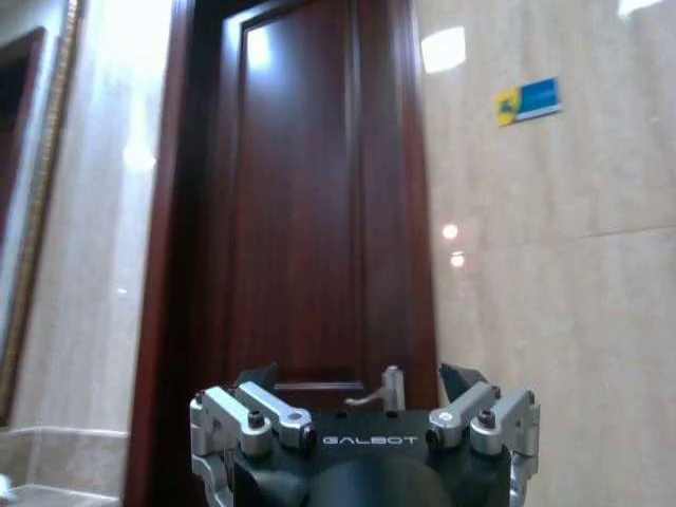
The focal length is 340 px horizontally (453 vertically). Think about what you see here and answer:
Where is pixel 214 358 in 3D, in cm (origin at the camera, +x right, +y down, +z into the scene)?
(-35.6, 20.8, 96.3)

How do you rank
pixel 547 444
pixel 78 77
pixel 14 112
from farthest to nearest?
pixel 14 112 > pixel 78 77 > pixel 547 444

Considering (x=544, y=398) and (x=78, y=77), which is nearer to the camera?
(x=544, y=398)

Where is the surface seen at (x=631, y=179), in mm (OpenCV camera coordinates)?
(541, -113, 639)

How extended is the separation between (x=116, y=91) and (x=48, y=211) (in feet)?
1.236

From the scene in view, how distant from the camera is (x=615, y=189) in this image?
2.112ft

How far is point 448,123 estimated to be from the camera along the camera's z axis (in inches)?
30.15

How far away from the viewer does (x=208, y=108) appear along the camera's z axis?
1.152 m

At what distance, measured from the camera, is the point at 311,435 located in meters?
0.117

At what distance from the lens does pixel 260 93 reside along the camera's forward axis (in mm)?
1092

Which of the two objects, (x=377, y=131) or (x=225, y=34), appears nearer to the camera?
(x=377, y=131)

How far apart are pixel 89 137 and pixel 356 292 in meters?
1.054

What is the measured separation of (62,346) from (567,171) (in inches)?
54.74

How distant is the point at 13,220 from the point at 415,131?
4.631ft

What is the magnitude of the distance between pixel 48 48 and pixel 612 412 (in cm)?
182.1

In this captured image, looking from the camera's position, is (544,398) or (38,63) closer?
(544,398)

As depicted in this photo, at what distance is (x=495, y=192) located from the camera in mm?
707

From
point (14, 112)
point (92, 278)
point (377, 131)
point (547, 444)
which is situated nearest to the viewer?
point (547, 444)

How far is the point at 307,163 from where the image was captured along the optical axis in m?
0.982

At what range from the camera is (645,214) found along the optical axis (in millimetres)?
621

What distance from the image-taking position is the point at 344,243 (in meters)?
0.896

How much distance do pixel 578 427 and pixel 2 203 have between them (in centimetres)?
181.7

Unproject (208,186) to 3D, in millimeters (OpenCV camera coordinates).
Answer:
(-422, -174, 1088)
